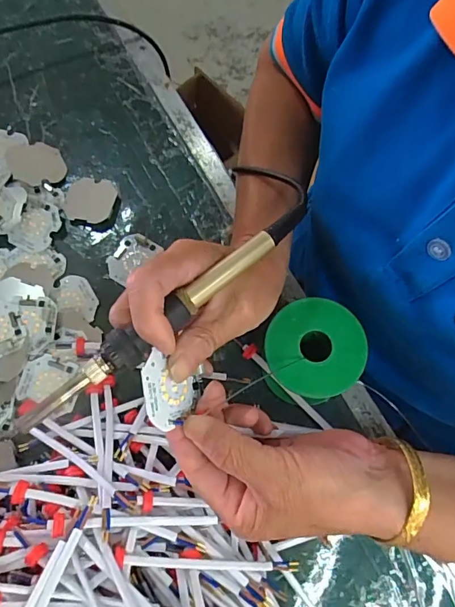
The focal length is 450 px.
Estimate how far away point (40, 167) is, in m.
0.418
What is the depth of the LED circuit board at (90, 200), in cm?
40.8
